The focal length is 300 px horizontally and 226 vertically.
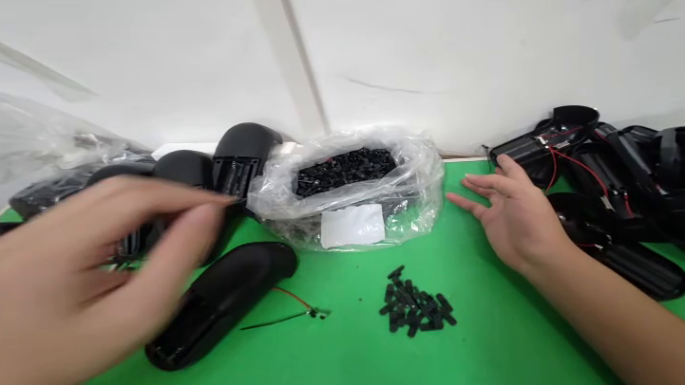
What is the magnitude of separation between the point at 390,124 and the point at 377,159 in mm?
64

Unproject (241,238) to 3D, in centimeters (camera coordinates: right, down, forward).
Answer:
(-11.1, 6.5, 37.8)

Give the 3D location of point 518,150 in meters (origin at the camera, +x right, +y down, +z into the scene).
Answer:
(0.222, -0.068, 0.343)

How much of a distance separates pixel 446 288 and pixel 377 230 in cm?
9.9

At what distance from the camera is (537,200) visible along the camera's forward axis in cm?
23.1

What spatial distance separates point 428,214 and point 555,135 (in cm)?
21.3

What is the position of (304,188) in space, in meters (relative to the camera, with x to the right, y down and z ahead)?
(-0.041, -0.007, 0.364)

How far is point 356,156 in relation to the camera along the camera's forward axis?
1.357 feet

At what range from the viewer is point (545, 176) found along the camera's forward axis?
13.01 inches

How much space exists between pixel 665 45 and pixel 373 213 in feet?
1.359

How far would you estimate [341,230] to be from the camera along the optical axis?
33.9 cm

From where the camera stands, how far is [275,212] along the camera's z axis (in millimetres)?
321

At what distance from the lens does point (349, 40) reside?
0.911 ft

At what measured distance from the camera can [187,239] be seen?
0.173m

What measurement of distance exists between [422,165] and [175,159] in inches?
10.69

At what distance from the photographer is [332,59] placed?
0.301m

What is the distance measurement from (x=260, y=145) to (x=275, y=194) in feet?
0.291

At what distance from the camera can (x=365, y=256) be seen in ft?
1.076
